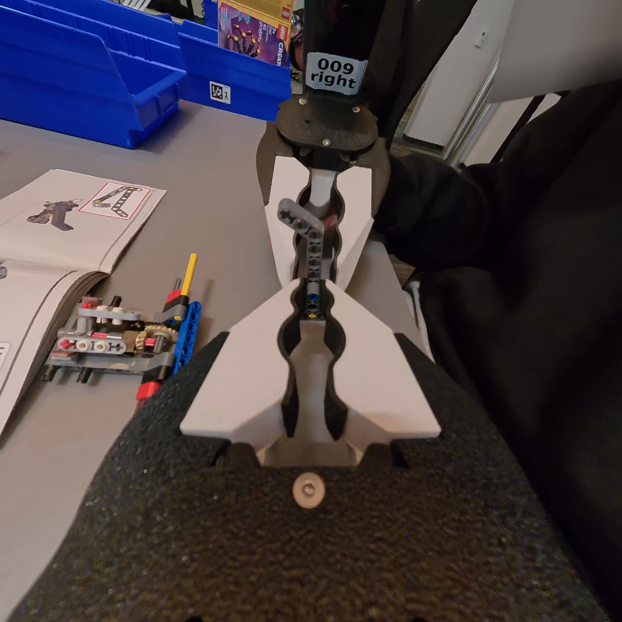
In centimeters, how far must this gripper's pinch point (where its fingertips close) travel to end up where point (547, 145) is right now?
30.4

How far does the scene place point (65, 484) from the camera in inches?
4.88

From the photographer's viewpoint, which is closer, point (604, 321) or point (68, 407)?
point (68, 407)

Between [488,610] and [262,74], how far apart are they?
0.72 m

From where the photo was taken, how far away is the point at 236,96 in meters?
0.55

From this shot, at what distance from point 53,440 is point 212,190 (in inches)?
10.98

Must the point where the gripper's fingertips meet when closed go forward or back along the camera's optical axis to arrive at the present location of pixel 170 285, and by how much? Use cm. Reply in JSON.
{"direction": "forward", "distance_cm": 5.8}

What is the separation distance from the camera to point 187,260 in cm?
23.3

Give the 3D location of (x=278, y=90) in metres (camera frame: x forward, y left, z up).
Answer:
(0.546, 0.069, 0.460)

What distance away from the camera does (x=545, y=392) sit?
0.20 metres

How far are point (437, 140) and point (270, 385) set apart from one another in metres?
4.48

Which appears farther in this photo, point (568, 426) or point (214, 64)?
point (214, 64)

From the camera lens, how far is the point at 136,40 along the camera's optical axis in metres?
0.38

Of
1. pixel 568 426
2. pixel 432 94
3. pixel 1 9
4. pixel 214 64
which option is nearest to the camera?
pixel 568 426

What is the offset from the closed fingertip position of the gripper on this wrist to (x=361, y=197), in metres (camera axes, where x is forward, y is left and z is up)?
(0.027, -0.035, 0.064)

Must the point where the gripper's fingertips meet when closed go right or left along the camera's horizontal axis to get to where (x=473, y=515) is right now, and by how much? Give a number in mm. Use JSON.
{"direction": "right", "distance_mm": 29}

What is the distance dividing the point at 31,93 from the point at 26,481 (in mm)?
388

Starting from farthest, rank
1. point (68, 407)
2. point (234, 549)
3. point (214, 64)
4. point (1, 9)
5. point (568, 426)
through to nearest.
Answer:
1. point (214, 64)
2. point (1, 9)
3. point (568, 426)
4. point (68, 407)
5. point (234, 549)

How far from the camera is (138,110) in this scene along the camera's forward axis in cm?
29.3

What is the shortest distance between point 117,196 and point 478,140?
13.249 feet

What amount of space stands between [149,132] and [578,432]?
55.0 cm

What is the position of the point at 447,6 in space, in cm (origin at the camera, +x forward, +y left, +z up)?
(81.5, -42.5, 94.9)

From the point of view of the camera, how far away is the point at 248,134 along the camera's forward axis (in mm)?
445

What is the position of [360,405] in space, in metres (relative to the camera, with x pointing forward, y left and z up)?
(0.070, -0.013, -0.025)

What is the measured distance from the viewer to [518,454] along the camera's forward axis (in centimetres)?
20.8

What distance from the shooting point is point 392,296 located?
269 mm

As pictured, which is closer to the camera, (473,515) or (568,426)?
(473,515)
